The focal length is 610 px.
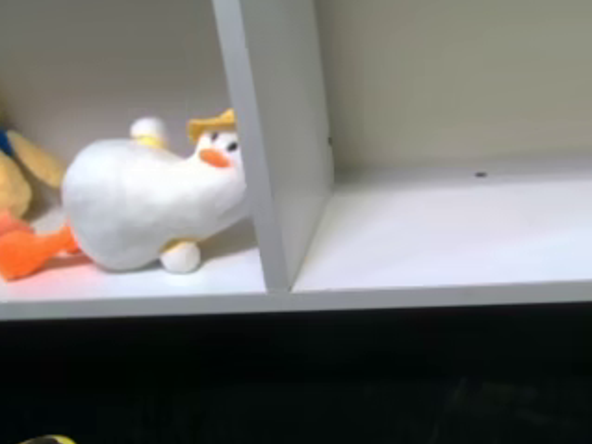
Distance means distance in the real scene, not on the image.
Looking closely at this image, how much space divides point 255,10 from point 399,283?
15.3 centimetres

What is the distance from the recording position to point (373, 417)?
1.158 feet

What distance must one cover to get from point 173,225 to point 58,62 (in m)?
0.192

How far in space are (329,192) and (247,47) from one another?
162 millimetres

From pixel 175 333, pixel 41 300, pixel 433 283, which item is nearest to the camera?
pixel 433 283

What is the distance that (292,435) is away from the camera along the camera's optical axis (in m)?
0.351

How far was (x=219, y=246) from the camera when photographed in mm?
383

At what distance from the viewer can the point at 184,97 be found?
1.508ft

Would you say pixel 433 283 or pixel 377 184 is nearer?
pixel 433 283

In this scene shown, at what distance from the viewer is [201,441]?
1.184 ft

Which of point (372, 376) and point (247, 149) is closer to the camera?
point (247, 149)

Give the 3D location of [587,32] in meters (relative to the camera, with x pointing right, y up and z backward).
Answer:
(0.199, 0.130, -0.406)

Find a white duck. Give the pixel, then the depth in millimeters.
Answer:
(151,199), 352 millimeters

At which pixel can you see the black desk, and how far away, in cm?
(383, 415), 35.3 cm

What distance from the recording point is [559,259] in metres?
0.307

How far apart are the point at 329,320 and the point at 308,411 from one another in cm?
8.6

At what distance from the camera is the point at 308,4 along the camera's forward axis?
0.415 metres

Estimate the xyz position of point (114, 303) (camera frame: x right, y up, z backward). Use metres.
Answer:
(-0.100, -0.046, -0.348)

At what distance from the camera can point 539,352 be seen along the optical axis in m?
0.378
